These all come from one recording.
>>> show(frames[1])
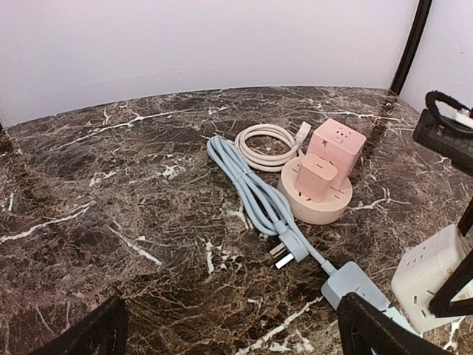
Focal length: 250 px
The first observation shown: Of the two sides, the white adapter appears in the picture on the right.
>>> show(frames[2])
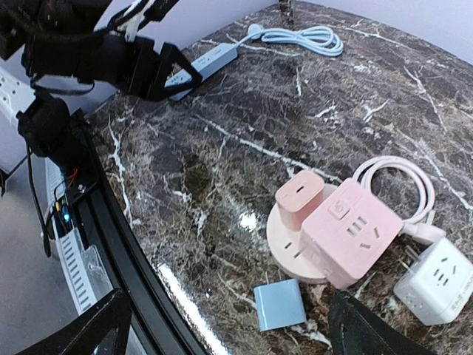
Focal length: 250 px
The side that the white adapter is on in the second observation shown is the right.
